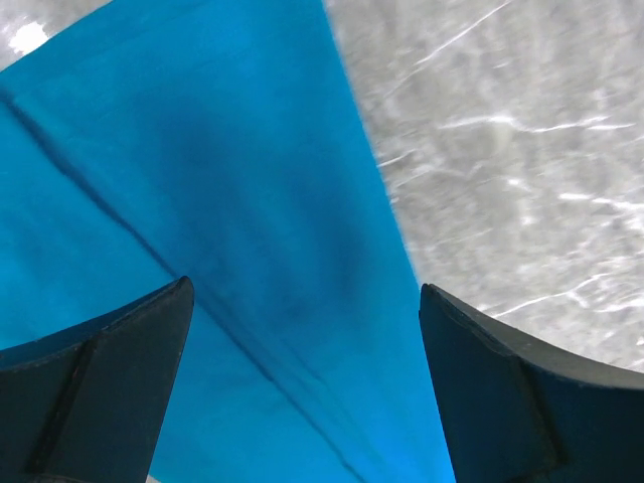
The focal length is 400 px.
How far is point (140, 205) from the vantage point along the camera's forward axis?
17.8 cm

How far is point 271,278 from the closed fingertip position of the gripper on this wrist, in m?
0.07

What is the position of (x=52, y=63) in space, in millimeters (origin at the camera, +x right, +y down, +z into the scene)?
(-102, -69, 149)

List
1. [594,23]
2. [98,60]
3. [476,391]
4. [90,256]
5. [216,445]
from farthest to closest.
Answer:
[216,445] > [594,23] > [90,256] > [98,60] > [476,391]

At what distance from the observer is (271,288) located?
21.4 centimetres

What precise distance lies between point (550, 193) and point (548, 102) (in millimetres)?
57

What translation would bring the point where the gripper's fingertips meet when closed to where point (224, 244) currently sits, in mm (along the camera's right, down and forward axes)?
(-42, -18, 47)

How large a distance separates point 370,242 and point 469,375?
0.413 ft

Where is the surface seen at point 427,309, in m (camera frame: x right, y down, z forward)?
(0.037, 0.023, 0.138)

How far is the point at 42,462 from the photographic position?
73 mm

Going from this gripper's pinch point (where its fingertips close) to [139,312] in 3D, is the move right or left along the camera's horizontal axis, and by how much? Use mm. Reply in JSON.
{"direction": "left", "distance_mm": 44}

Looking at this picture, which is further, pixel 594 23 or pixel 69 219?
pixel 594 23

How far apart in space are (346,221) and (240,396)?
0.13 m

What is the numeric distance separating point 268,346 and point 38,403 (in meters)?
0.17

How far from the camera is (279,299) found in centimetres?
21.9

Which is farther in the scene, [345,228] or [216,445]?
[216,445]

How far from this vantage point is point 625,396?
48 mm

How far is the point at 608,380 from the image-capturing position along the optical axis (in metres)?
0.06

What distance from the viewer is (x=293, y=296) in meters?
0.22

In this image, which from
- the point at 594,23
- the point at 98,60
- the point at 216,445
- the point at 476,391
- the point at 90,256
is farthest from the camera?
the point at 216,445

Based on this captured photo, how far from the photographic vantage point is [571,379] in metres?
0.06

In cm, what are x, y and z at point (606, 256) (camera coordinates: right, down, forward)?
(20.6, 0.9, 28.1)

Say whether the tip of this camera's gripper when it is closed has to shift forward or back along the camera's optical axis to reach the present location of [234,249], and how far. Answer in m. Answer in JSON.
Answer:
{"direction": "forward", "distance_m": 0.049}

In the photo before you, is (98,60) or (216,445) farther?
(216,445)

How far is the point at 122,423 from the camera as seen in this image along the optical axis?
0.321 ft

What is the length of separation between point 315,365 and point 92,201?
0.15m

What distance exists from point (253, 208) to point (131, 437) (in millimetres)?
114
